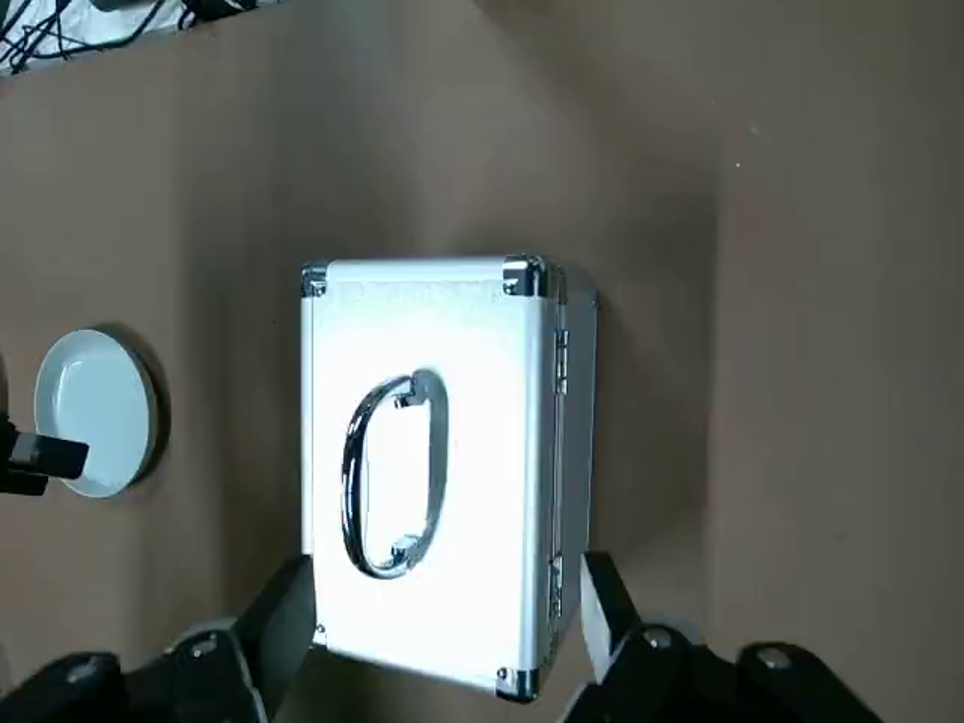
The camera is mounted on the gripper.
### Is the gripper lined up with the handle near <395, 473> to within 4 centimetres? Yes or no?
no

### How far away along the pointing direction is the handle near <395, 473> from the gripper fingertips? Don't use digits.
eighteen centimetres

